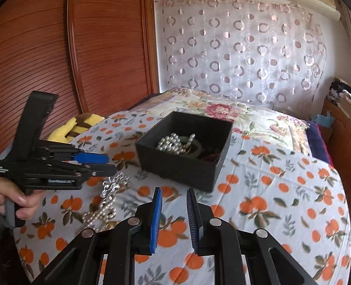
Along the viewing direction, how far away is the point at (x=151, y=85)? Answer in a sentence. That's 1.385 meters.
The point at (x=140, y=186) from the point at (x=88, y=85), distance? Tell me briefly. 0.877 meters
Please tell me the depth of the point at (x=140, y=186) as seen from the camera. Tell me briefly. Estimated at 0.223 meters.
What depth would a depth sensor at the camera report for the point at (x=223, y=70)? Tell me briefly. About 1.804 meters.
